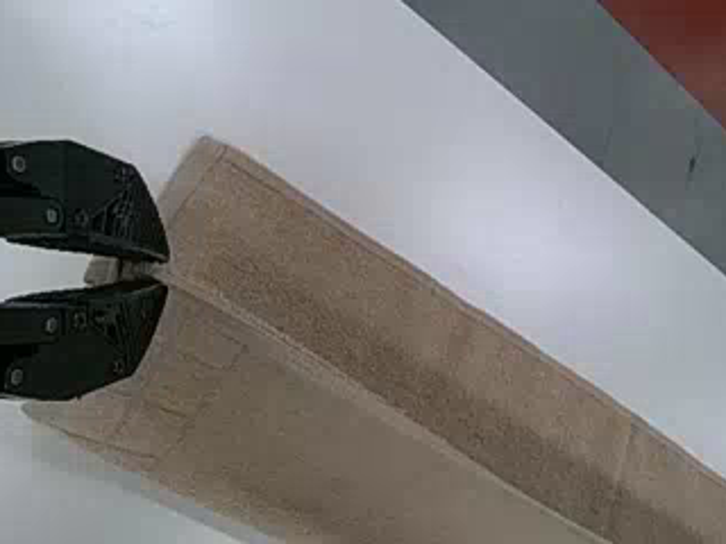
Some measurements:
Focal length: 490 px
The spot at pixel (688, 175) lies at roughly 76.1 inches from the camera.
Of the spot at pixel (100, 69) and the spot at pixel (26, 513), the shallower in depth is the spot at pixel (26, 513).
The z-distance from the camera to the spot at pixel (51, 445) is 9.5 inches.
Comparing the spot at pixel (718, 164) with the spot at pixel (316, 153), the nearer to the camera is the spot at pixel (316, 153).
